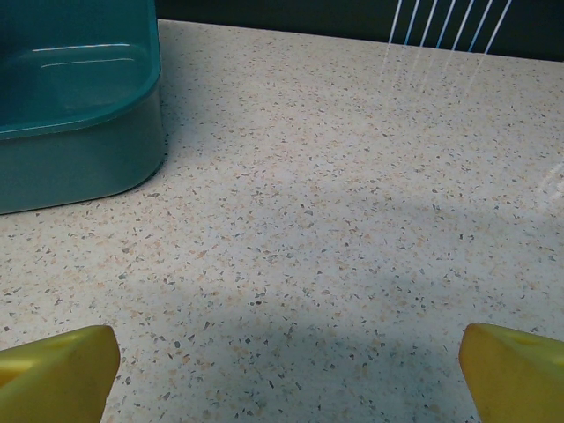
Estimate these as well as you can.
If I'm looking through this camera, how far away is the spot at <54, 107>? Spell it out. Twenty-eight centimetres.
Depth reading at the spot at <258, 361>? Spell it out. Sixteen centimetres.
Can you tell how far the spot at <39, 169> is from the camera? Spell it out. Eighteen centimetres.
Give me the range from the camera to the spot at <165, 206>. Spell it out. Twenty-two centimetres.
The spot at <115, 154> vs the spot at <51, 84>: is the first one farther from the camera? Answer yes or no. No.
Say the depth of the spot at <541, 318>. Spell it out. Eighteen centimetres.
